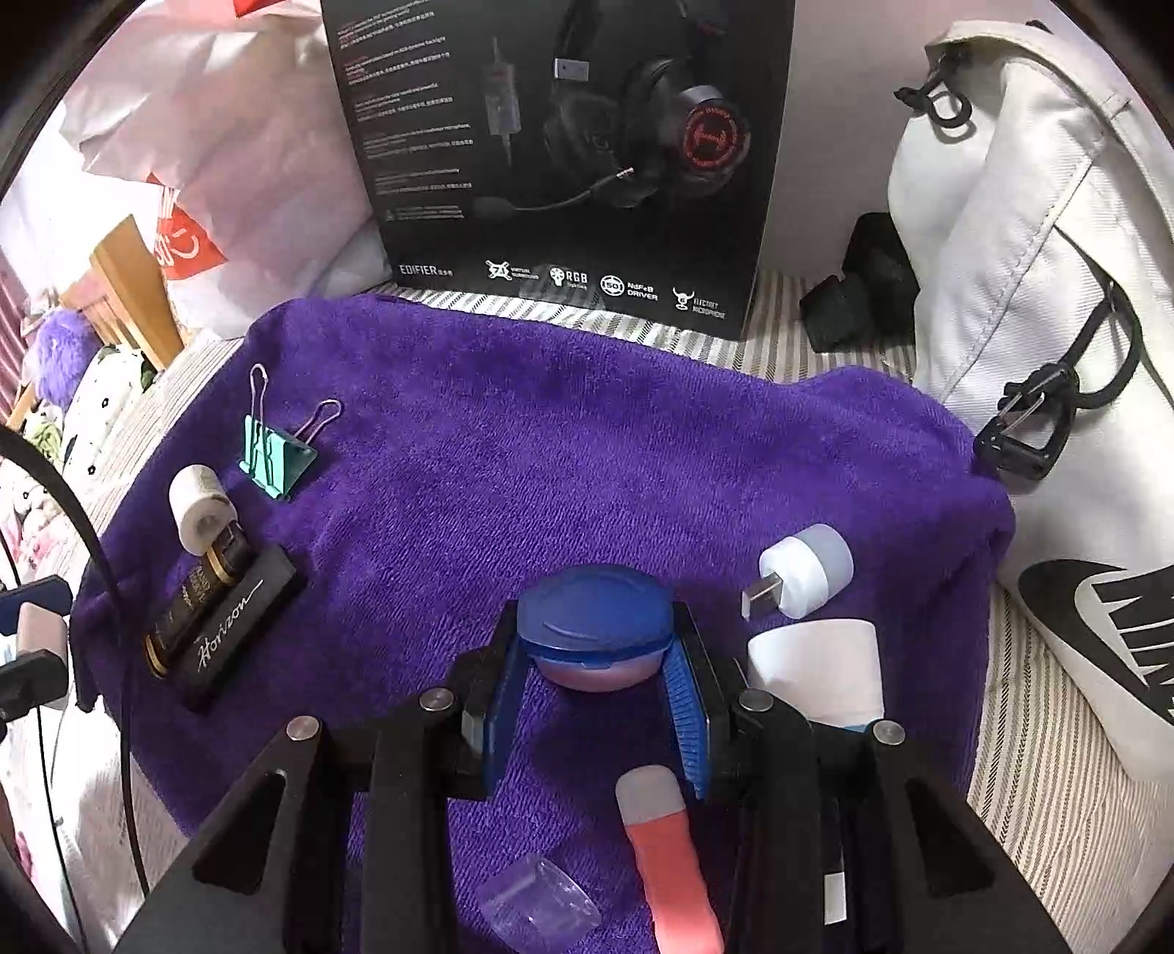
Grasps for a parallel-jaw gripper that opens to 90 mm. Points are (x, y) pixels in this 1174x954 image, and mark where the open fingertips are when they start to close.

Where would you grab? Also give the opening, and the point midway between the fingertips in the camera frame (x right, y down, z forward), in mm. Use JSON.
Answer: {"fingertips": [[243, 440], [310, 489]], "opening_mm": 69, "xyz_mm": [-144, -18, 161]}

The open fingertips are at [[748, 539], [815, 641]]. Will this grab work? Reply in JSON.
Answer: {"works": true}

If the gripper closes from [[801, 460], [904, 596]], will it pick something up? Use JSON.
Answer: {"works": false, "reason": "misses"}

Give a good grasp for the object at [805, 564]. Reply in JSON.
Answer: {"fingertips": [[748, 528], [823, 649]]}

